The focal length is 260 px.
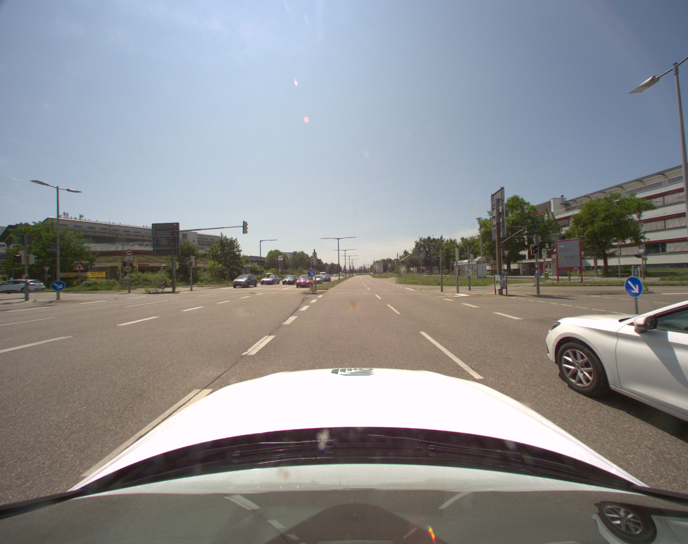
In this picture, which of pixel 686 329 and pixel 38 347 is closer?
pixel 686 329

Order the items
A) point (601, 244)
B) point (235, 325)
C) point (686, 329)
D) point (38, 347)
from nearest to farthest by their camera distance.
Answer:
point (686, 329) → point (38, 347) → point (235, 325) → point (601, 244)

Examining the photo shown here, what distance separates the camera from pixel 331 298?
15406mm

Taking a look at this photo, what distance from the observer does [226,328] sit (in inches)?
292

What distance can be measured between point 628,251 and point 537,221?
13319 mm

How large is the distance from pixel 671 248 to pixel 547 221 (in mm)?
17230

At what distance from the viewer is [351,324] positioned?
7.92m

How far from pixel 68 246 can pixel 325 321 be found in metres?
46.2

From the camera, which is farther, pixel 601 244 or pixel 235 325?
pixel 601 244

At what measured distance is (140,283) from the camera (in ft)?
122

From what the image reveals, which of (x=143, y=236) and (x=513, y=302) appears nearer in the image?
(x=513, y=302)

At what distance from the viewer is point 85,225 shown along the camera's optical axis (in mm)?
70667

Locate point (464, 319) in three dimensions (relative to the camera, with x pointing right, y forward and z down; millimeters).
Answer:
(3652, 8162, 1548)

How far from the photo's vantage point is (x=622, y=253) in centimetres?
4039

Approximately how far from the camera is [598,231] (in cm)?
3169

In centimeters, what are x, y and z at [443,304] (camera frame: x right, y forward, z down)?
(454, 1237, 158)

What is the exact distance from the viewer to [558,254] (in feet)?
74.9

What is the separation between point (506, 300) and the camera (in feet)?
44.7

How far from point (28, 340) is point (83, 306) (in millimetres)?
9173

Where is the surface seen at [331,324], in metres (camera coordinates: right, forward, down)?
(-0.53, 7.73, 1.61)

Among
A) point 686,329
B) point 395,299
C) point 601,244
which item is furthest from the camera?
point 601,244

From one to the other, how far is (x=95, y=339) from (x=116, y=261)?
61104mm

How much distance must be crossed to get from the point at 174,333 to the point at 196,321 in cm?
179
